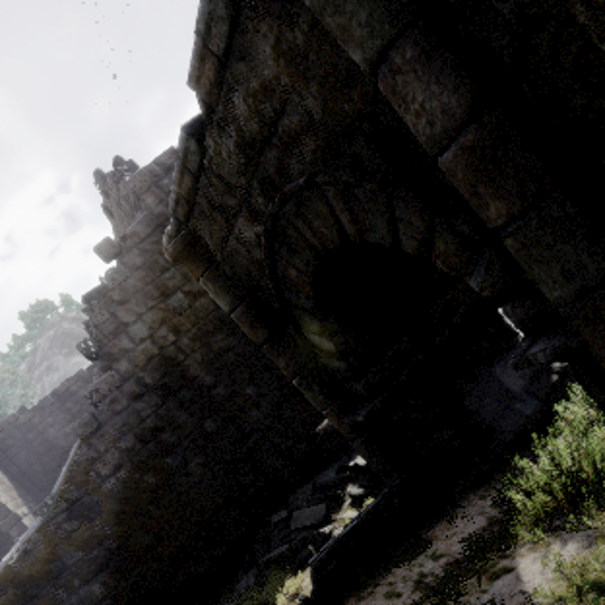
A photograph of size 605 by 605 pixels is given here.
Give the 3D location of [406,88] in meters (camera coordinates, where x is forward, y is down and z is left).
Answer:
(3.83, -1.27, -0.65)

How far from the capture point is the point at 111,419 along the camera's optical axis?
13.1 metres

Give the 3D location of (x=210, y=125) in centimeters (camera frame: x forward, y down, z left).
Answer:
(666, -174, 86)

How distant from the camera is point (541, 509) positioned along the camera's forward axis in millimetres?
5930

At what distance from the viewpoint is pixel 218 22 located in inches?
209

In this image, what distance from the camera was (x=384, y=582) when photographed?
23.1 ft

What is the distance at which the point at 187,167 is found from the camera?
7629 millimetres

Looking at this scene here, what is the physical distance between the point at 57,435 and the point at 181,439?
66.8 ft

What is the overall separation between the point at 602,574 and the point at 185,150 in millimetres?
5940

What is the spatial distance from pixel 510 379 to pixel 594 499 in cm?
320

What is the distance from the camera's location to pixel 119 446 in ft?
42.6

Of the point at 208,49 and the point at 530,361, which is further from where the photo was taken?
the point at 208,49

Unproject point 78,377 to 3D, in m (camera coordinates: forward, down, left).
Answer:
(31.99, 3.83, 10.59)

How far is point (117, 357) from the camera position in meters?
13.4

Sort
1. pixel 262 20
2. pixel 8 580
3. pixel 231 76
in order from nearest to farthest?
pixel 262 20 < pixel 231 76 < pixel 8 580

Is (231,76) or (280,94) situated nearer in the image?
(280,94)

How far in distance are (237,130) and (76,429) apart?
8.71 m

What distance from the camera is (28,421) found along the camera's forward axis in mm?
31110

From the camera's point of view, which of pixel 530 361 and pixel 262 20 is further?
pixel 262 20

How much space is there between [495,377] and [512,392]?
35 centimetres

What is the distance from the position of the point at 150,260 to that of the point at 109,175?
3.01 m

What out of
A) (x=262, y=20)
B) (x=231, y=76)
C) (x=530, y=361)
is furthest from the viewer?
(x=231, y=76)

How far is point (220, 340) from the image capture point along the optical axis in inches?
544
